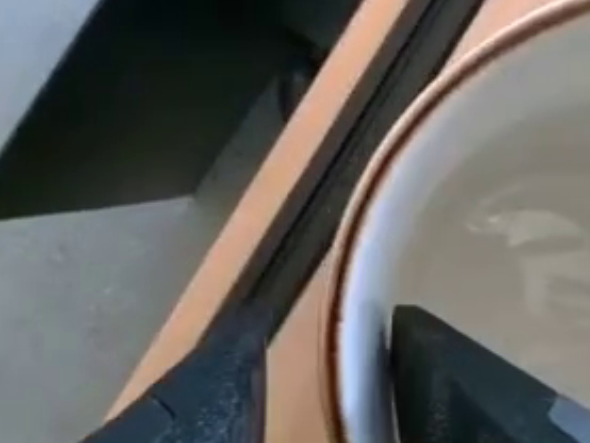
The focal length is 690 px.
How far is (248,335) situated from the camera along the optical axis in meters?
0.092

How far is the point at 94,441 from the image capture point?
0.208 ft

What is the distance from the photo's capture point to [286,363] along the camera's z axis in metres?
0.208

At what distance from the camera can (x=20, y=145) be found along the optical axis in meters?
0.442

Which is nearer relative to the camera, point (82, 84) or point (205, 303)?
point (205, 303)

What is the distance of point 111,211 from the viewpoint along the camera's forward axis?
1.052 metres

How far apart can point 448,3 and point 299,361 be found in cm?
11.7

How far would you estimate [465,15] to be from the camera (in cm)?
20.4

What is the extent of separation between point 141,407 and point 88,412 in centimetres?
105.6

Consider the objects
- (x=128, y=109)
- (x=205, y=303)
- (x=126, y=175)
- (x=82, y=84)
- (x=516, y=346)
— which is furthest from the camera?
(x=126, y=175)

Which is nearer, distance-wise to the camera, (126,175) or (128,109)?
(128,109)

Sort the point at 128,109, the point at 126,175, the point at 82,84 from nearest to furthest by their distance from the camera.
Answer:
1. the point at 82,84
2. the point at 128,109
3. the point at 126,175

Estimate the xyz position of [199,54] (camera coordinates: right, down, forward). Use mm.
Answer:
(-83, -143, 584)

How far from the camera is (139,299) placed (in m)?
1.034

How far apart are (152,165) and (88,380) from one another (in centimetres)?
48.8

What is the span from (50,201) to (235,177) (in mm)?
477

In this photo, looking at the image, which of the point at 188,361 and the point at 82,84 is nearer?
the point at 188,361

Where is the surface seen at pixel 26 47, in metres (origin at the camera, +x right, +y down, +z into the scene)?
(-0.438, -0.283, 1.096)

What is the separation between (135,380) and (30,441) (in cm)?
93.7

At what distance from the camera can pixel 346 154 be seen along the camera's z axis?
8.75 inches

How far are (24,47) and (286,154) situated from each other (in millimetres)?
1001

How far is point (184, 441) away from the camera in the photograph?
0.063 meters

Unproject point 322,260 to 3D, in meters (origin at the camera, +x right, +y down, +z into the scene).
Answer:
(0.008, 0.012, 0.218)
